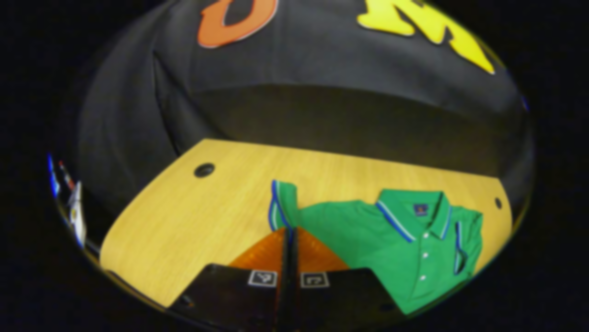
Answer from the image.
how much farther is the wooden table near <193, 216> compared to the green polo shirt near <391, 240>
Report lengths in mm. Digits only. 75
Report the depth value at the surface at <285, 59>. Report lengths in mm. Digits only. 217
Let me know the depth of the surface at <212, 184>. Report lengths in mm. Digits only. 291
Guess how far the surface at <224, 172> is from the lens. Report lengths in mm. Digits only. 323
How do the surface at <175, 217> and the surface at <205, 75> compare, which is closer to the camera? surface at <175, 217>
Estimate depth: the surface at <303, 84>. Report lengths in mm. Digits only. 247
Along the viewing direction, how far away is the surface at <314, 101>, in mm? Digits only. 275
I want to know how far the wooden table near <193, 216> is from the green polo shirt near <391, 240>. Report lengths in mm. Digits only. 332
